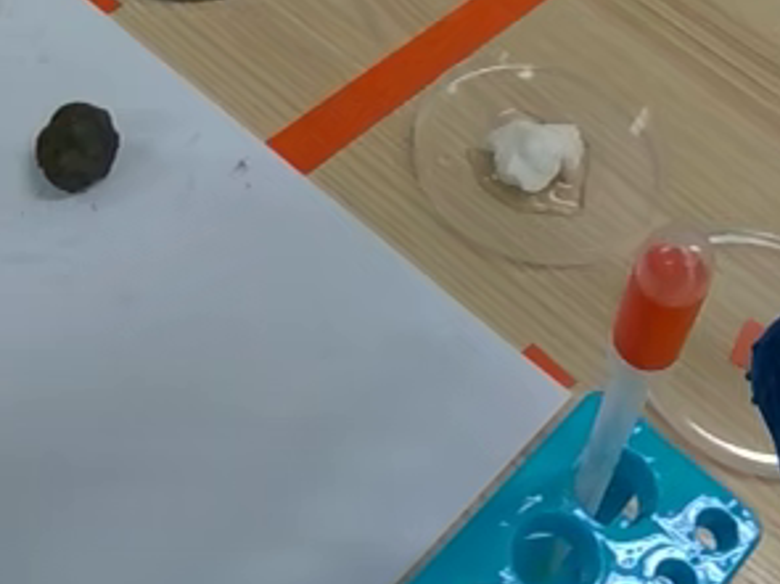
### Panning which way, right or left, would bring the rock through the centre of the view before it exits?
Left.

### Would turning the camera left reduce the error in centring the rock?
Yes.

